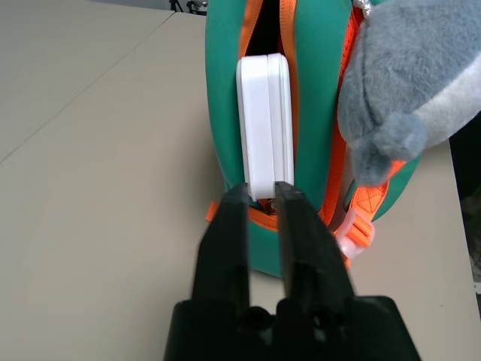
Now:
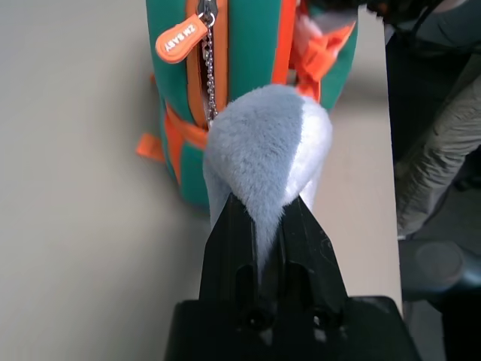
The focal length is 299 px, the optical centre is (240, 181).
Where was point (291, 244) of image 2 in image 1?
on the gripper
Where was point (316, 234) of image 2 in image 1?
on the gripper
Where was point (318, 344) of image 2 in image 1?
on the gripper
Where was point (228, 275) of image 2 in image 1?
on the gripper
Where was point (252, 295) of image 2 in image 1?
on the gripper
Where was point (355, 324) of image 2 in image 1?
on the gripper
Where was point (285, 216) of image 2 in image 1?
on the gripper
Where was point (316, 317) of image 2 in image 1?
on the gripper
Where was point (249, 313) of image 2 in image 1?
on the gripper
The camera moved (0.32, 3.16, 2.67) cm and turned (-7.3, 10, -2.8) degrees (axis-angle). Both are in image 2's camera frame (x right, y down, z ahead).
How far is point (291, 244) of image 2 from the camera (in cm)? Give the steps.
Match in image 1: it moves with the camera, so can't triangulate
Depth ≈ 8.7 cm
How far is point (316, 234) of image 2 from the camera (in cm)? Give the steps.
Match in image 1: it moves with the camera, so can't triangulate
Depth ≈ 9.2 cm
